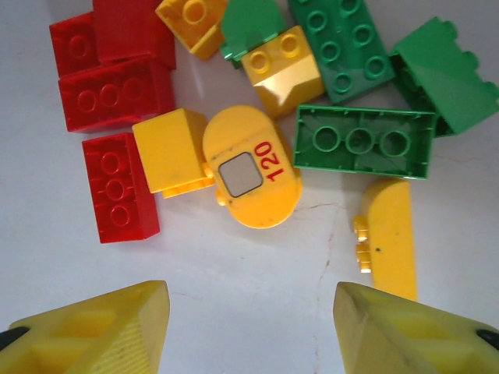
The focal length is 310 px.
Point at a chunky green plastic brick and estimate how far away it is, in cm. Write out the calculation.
Position in the image: (380, 142)
Edge pixels: (296, 134), (431, 146)
Apparent size = sqrt((431 - 296)**2 + (146 - 134)**2) = 136 px
Real size ~ 6.3 cm
Depth = focal length * real size / apparent size = 310 * 6.3 / 136 = 14.4 cm
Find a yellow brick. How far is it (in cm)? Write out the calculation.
Position in the image: (281, 69)
Edge pixels: (255, 89), (313, 57)
Apparent size = sqrt((313 - 255)**2 + (89 - 57)**2) = 66 px
Real size ~ 3.1 cm
Depth = focal length * real size / apparent size = 310 * 3.1 / 66 = 14.6 cm
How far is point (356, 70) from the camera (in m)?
0.15
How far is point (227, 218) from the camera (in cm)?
19.1
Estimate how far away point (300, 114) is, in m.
0.16
